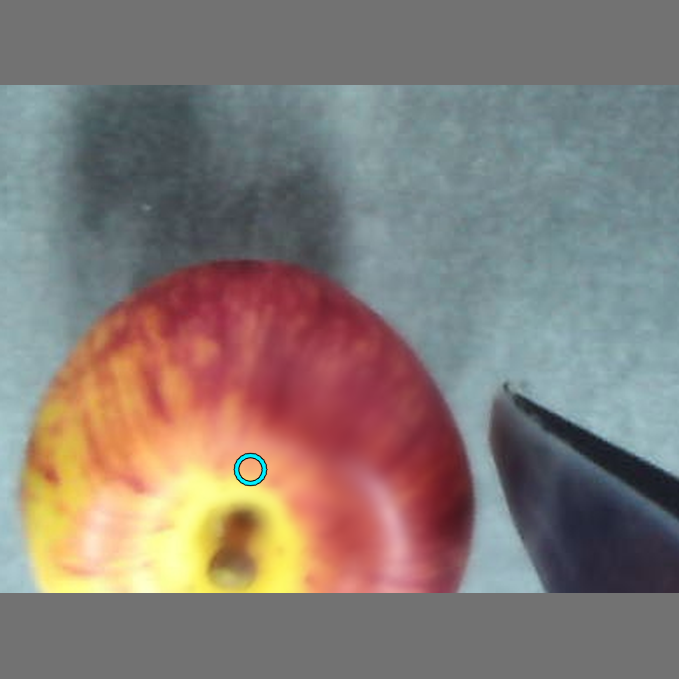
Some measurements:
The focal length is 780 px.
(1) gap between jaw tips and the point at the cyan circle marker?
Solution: 0.9 inches.
